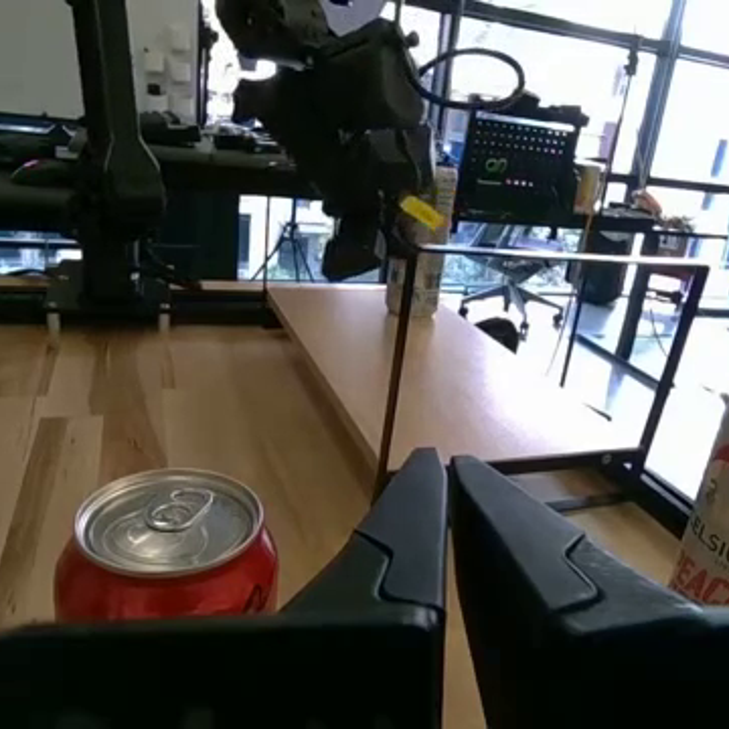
Q1. Which horizontal and vertical shift centers the end effector on the Coca-Cola can? Round it. Reply in plain English.
A1. Shift it 7 cm left and 6 cm down.

Q2. Determine the axial distance between the fingertips and the Coca-Cola can. Round it. Reply in plain English.
A2. 6 cm or so.

